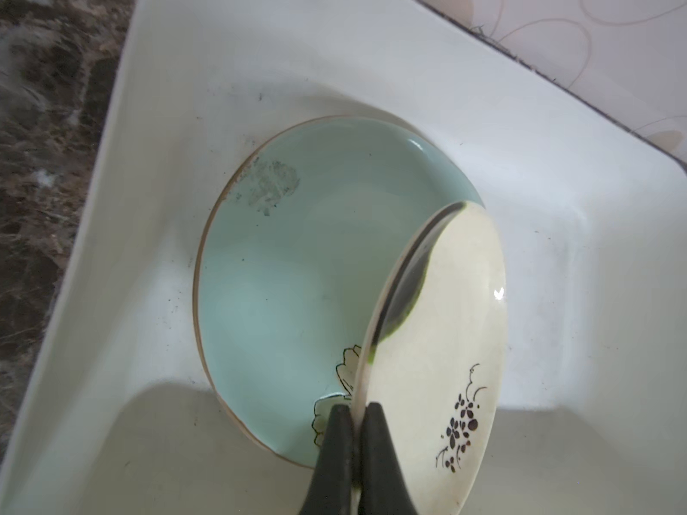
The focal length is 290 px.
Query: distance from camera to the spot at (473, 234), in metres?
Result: approximately 0.152m
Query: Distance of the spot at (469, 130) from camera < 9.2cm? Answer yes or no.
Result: no
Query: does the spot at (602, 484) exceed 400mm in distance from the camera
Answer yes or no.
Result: no
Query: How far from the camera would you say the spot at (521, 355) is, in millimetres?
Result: approximately 239mm
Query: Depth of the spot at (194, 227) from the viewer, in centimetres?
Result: approximately 16.9cm
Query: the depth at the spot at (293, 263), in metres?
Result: approximately 0.183m
